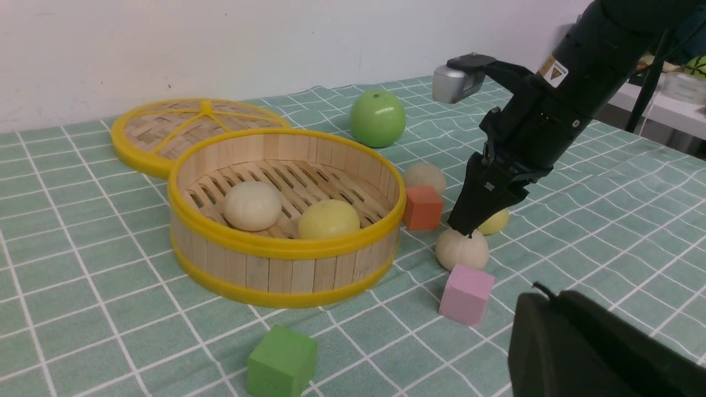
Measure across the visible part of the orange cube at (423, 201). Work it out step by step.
Actual span ≈ 4.7 cm
Opposite edges: (423, 186), (423, 229)
Span in the image = 229 − 186 = 43 px
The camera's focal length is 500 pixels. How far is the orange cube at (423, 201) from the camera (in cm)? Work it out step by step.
Depth = focal length × actual span / span in the image = 500 × 4.7 / 43 = 54.7 cm
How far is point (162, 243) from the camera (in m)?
0.446
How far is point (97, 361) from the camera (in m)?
0.335
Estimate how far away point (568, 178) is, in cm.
69.6
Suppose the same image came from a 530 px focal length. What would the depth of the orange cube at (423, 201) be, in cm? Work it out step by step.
Depth = focal length × actual span / span in the image = 530 × 4.7 / 43 = 57.9 cm
